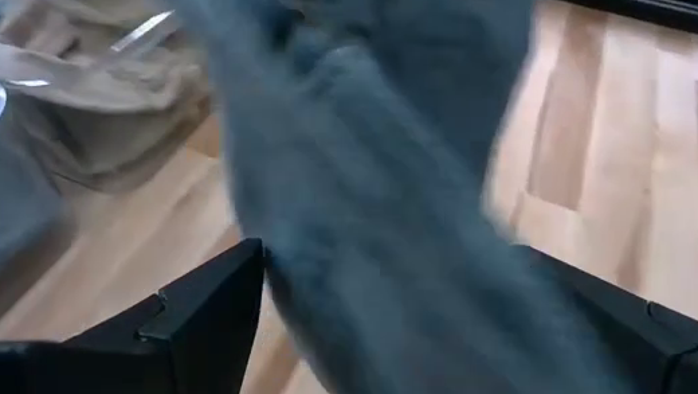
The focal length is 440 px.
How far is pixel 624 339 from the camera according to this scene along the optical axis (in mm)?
66

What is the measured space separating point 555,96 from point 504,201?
0.145m

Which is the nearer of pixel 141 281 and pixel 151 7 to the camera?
pixel 141 281

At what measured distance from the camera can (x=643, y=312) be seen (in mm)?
69

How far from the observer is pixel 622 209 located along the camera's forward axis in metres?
0.322

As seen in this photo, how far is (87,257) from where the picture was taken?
291mm

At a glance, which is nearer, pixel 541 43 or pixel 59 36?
pixel 59 36

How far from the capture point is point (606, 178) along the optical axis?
34.0 cm

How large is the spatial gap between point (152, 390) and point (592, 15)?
1.898 feet

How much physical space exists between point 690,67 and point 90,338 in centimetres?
55.9

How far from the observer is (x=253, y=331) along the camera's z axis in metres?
0.096

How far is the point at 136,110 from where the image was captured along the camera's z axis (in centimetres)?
31.3

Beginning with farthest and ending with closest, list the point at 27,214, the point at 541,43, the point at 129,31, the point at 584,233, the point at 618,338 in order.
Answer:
the point at 541,43 > the point at 129,31 > the point at 584,233 > the point at 27,214 > the point at 618,338

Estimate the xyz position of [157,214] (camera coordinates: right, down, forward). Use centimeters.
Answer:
(-13.6, 1.2, 31.2)

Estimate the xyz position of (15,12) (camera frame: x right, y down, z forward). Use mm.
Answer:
(-285, -157, 374)

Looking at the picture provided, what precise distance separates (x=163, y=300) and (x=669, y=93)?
49.1 cm

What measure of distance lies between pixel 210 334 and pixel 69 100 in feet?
0.932

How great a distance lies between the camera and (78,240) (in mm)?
298

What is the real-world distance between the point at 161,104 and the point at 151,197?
0.069 meters

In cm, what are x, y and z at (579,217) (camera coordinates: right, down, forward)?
(17.1, 1.5, 31.7)

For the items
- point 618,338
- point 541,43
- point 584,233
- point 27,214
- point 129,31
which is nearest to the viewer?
point 618,338

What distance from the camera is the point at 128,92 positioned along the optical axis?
0.327 m

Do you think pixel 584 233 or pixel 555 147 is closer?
pixel 584 233
